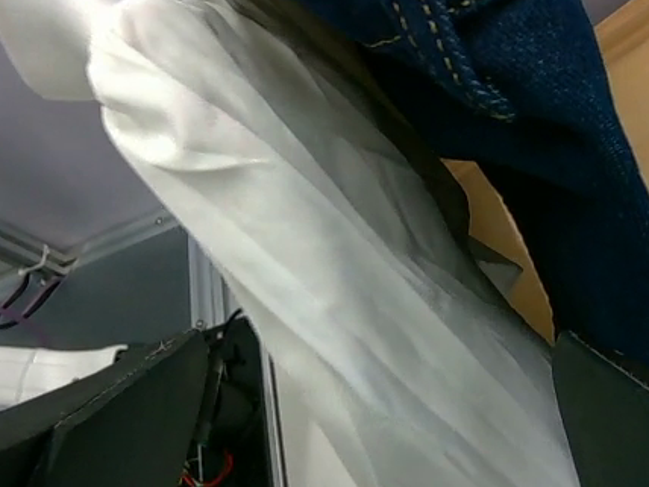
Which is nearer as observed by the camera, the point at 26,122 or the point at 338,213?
the point at 338,213

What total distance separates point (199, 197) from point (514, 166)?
0.232 ft

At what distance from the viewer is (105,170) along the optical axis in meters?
0.696

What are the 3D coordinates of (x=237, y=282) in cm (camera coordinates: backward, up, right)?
(-14.0, -0.9, -2.0)

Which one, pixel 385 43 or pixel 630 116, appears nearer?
pixel 385 43

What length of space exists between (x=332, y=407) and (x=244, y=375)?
0.466 metres

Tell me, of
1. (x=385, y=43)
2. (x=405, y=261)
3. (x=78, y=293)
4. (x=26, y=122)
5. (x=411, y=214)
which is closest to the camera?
(x=385, y=43)

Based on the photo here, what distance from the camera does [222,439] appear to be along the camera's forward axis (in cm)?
55.0

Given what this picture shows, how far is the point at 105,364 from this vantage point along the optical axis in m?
0.482

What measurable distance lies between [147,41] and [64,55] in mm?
33

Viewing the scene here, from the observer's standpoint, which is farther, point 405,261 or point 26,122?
point 26,122

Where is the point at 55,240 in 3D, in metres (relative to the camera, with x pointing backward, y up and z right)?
(-0.792, 0.003, -0.341)

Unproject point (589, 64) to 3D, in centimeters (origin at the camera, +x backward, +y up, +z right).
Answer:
(-10.4, 3.2, 4.8)

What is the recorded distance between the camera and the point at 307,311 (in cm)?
13.3

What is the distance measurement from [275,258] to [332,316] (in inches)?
0.72

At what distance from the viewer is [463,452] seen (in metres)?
0.138

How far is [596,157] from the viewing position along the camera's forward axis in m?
0.107

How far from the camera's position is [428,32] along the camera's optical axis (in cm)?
11.1

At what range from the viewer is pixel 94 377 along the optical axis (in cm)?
11.1

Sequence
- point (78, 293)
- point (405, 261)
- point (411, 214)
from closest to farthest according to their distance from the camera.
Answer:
point (405, 261) < point (411, 214) < point (78, 293)

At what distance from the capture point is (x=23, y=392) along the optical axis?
19.39 inches

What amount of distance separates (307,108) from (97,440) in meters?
0.111

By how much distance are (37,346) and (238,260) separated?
718mm
